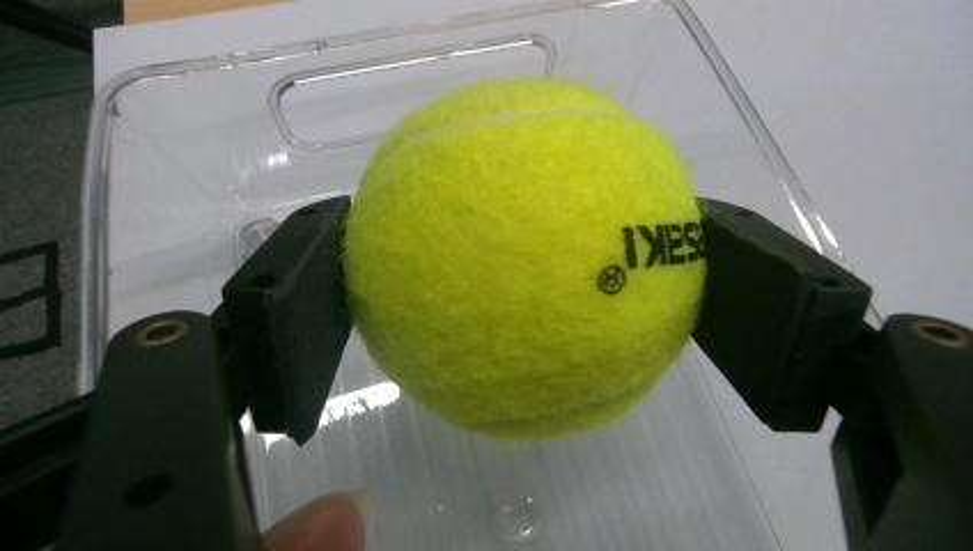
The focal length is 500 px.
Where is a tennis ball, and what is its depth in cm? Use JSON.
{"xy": [524, 265], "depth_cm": 7.8}
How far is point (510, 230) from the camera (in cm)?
7.7
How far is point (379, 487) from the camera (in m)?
0.156
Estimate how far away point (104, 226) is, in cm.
11.2
